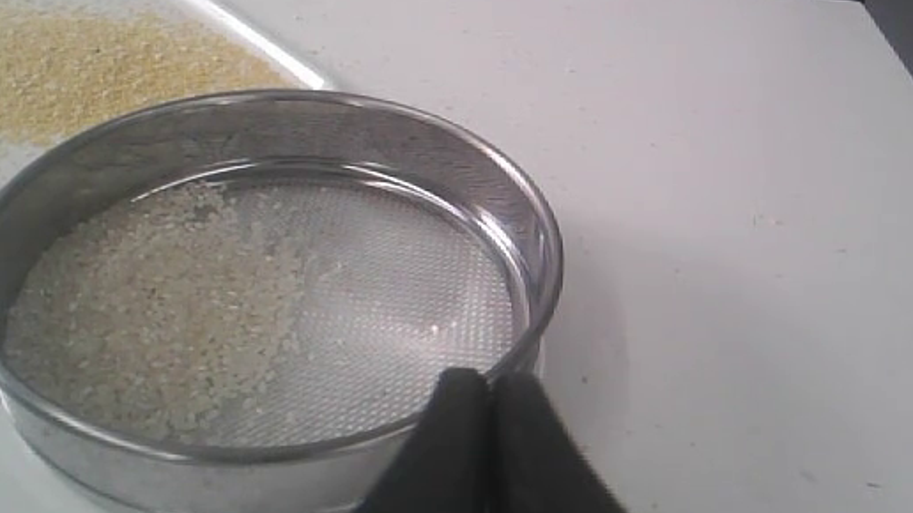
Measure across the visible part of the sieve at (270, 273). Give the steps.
Actual span: about 20.6 cm
Opposite edges: (40, 454), (458, 127)
Apparent span = sqrt((458 - 40)^2 + (454 - 127)^2) = 531 px
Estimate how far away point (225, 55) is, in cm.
51.7
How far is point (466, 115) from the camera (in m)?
0.50
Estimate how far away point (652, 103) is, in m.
0.54
